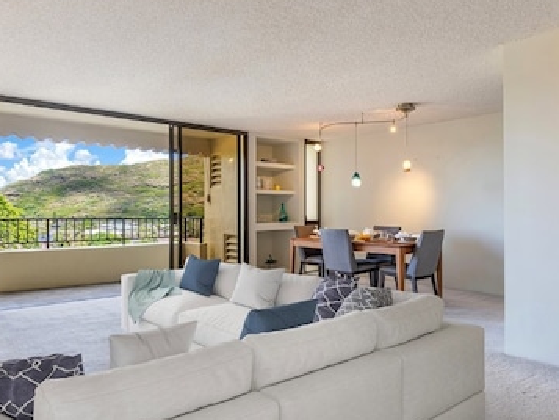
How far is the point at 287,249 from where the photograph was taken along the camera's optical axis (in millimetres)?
8661

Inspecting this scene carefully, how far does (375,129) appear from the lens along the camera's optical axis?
7.52m

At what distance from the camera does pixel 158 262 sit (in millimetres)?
7846

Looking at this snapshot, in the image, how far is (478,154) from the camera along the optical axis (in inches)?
257

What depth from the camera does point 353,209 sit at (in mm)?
8222

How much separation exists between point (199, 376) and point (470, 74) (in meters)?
4.11

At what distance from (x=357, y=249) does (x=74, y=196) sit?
5.96 meters

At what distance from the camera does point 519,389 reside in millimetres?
3004

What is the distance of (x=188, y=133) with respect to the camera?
735 cm

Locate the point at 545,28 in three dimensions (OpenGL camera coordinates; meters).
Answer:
(1.90, 1.29, -3.36)

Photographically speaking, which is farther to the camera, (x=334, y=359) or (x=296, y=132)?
(x=296, y=132)

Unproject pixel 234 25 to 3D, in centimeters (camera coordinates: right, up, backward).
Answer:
(-32, 129, -319)

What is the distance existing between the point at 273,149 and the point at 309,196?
1.17 m

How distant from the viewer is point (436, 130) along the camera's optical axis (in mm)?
7004

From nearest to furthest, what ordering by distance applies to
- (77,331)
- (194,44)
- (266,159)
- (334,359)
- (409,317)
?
(334,359) → (409,317) → (194,44) → (77,331) → (266,159)

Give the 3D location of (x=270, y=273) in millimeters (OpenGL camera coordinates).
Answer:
(-80, -499, -3593)

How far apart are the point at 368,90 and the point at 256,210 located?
346 centimetres

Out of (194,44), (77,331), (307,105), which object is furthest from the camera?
(307,105)

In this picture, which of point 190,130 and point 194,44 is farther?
point 190,130

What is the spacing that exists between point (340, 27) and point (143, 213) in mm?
6632

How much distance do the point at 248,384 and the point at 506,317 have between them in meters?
2.90

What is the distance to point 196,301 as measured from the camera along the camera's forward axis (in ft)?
12.2

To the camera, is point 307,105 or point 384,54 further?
point 307,105
